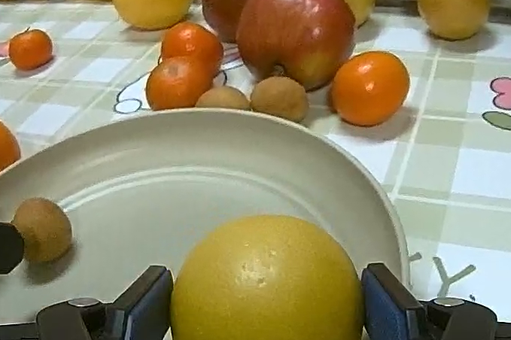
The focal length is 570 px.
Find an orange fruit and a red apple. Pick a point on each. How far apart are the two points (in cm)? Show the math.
Orange fruit: at (369, 85), depth ~ 26.9 cm
Red apple: at (294, 27), depth ~ 28.8 cm
Offset in the image plane ~ 4.8 cm
Depth offset = 28.8 - 26.9 = 1.9 cm
Total distance = sqrt(offset in the image plane**2 + depth offset**2) = sqrt(4.8**2 + 1.9**2) = 5.2 cm
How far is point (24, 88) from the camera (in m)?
0.384
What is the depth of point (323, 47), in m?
0.289
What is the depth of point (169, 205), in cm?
24.5
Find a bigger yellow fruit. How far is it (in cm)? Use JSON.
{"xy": [265, 299], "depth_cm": 11.7}
